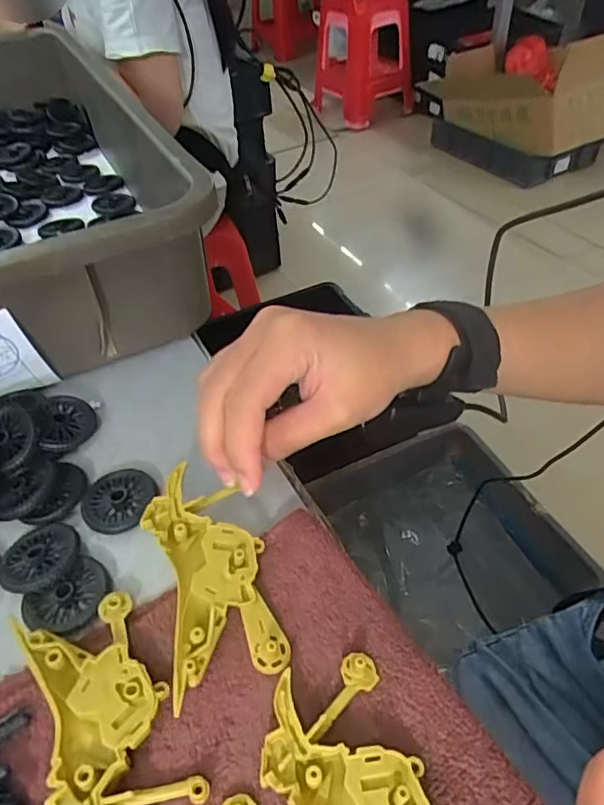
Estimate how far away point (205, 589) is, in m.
0.237
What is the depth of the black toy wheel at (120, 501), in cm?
29.4
